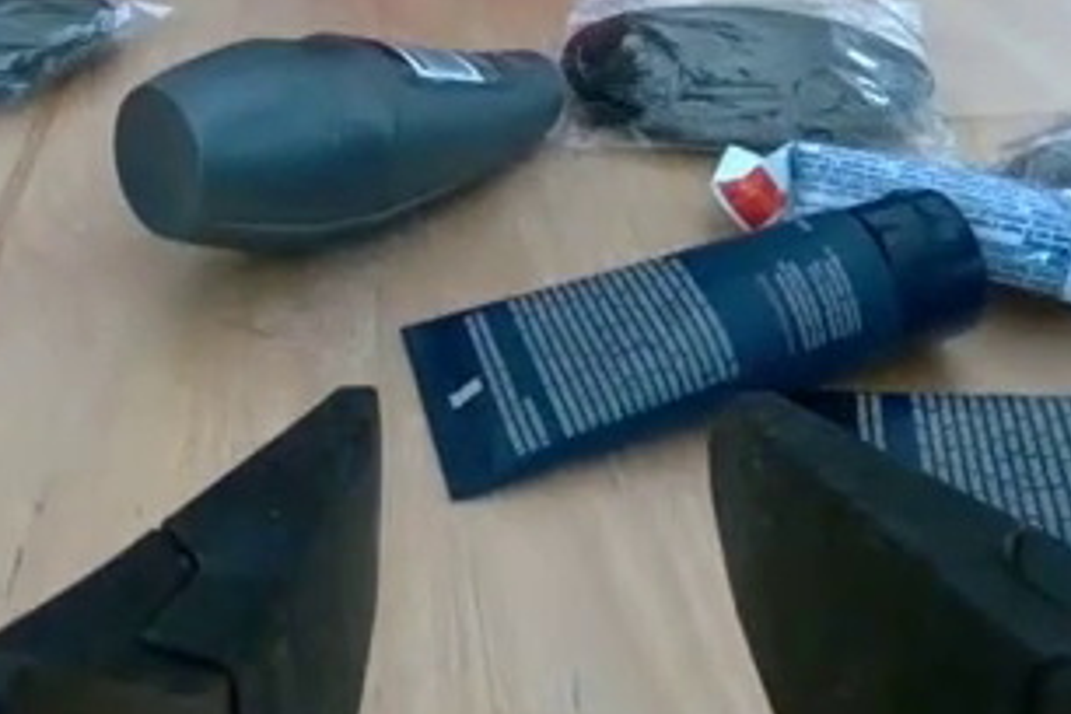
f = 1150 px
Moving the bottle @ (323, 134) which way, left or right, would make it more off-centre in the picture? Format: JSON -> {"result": "left"}
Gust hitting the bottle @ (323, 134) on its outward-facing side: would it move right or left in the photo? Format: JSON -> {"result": "right"}
